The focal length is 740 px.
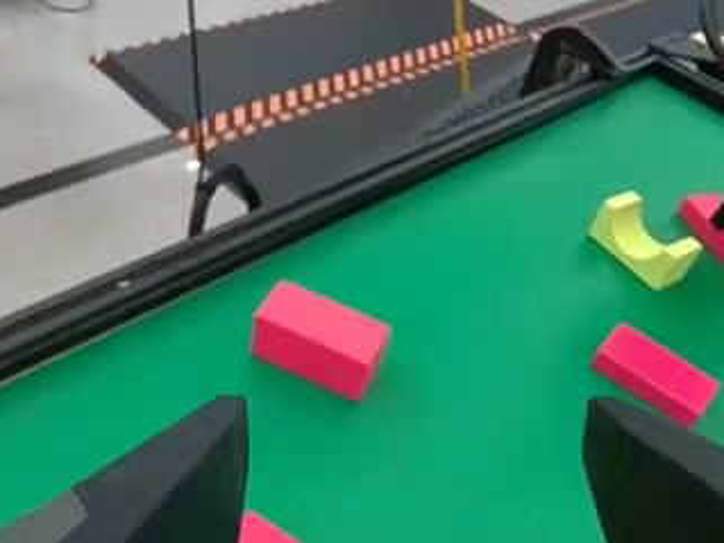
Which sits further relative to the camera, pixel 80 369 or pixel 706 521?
pixel 80 369

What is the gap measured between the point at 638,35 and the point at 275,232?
3194mm

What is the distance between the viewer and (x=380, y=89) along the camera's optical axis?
96.77 inches

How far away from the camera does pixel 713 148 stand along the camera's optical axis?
0.637 meters

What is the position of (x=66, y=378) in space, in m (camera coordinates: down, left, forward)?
(0.053, 0.146, 0.359)

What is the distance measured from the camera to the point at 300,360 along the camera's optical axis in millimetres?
374

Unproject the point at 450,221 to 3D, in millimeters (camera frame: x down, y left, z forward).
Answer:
(-33, -59, 500)

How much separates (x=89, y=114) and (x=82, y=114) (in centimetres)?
1.9

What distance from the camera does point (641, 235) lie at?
1.645 ft

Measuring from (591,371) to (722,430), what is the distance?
78 mm

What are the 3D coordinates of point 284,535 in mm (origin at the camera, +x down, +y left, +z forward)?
(106, 31, 291)

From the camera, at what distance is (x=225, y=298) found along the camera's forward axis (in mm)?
414

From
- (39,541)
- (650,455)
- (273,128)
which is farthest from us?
(273,128)

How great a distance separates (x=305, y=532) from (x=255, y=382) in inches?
3.35

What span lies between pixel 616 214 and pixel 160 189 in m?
1.615

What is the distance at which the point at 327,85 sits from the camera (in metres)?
2.426

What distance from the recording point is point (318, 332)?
0.366 m

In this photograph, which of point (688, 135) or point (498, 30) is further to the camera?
point (498, 30)

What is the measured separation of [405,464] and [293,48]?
2373 mm

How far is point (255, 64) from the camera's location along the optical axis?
7.988 ft

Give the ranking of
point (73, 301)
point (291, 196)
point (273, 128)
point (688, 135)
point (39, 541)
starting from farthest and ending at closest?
point (273, 128)
point (688, 135)
point (291, 196)
point (73, 301)
point (39, 541)

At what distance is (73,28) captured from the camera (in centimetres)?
248.9

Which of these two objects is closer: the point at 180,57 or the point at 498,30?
the point at 180,57
